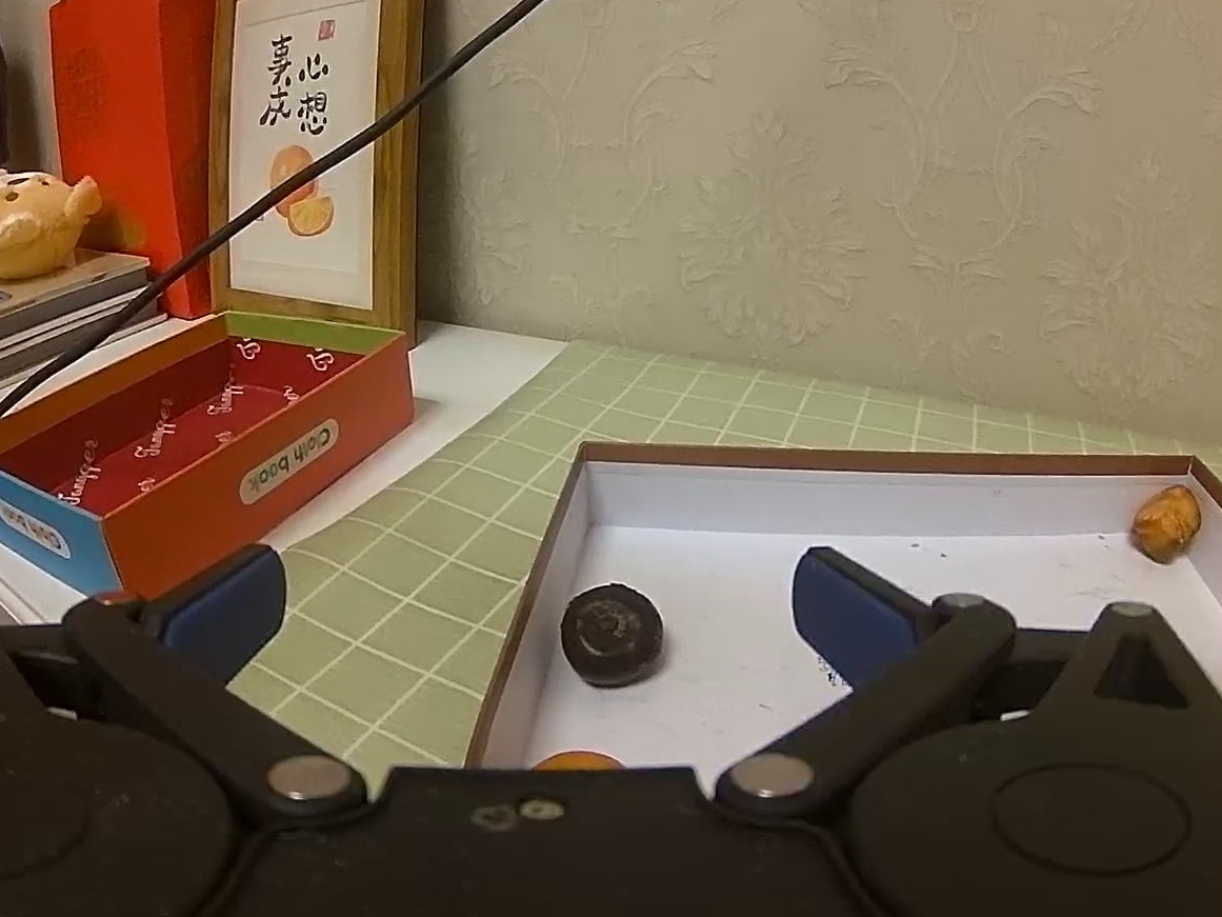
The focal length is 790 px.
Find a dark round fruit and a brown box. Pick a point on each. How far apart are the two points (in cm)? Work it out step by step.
Dark round fruit: at (612, 629), depth ≈ 27.8 cm
Brown box: at (710, 529), depth ≈ 37.0 cm
Difference in the image plane ≈ 5.8 cm
Depth difference = 37.0 - 27.8 = 9.2 cm
Total distance = √(difference in the image plane² + depth difference²) = √(5.8² + 9.2²) = 10.9 cm
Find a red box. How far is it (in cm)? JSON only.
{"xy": [225, 396], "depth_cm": 54.7}
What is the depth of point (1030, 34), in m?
0.401
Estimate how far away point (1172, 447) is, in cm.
39.3
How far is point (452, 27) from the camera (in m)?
0.604
